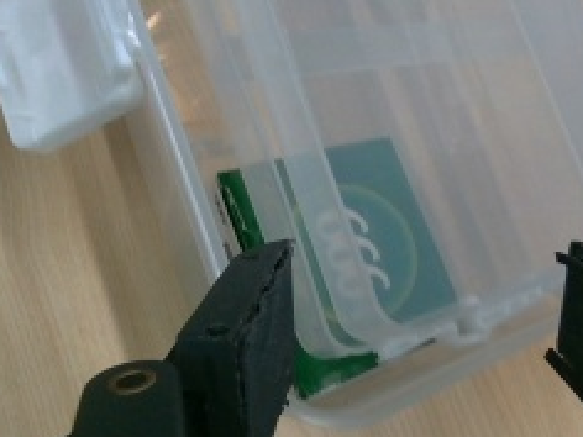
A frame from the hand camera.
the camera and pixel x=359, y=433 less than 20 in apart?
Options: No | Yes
Yes
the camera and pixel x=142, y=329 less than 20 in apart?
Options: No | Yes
Yes
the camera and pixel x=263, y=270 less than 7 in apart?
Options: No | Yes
Yes
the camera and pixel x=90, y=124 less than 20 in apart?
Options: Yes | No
Yes
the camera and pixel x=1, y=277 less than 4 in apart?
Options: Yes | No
No
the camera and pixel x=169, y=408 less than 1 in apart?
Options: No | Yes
No
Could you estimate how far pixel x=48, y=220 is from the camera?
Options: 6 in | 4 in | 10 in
10 in
